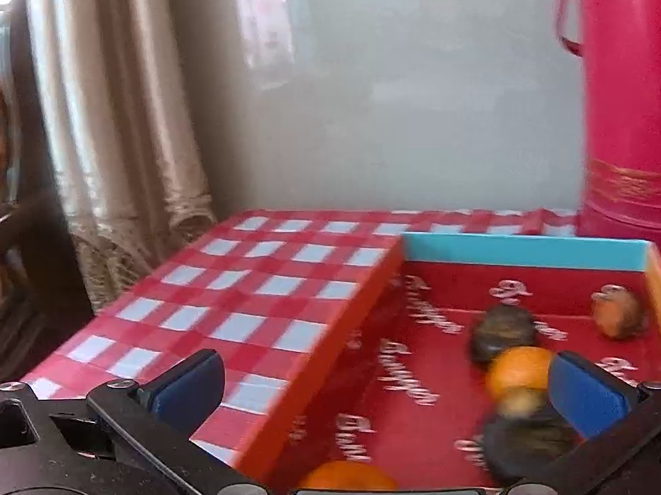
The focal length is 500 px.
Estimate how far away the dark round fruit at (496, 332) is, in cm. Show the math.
Actual size ≈ 4.0 cm
Endpoints: (468, 344), (533, 317)
Size in pixels = √((533 − 468)² + (344 − 317)²) = 70 px
Distance from the camera = focal length × actual size / size in pixels = 500 × 4.0 / 70 = 28.6 cm
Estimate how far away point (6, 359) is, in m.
0.534
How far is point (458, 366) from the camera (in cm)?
28.3
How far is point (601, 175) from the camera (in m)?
0.382
